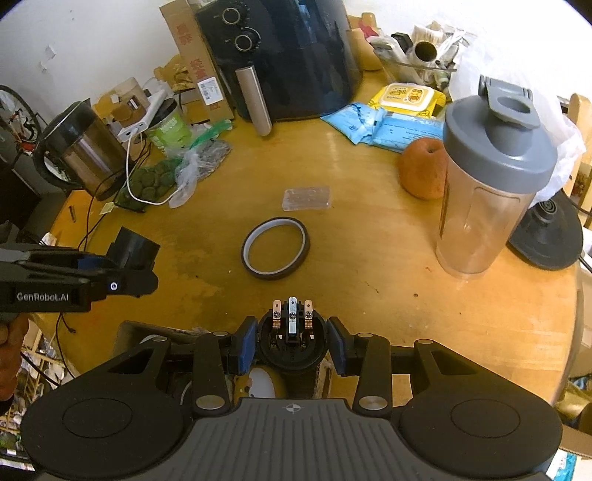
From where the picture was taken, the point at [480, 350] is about 22.0cm away.
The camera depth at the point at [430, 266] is 28.3cm.
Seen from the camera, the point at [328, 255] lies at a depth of 32.8cm.
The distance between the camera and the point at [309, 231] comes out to 35.4cm.
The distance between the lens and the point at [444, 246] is 25.3cm.
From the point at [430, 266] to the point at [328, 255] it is 12.0cm.
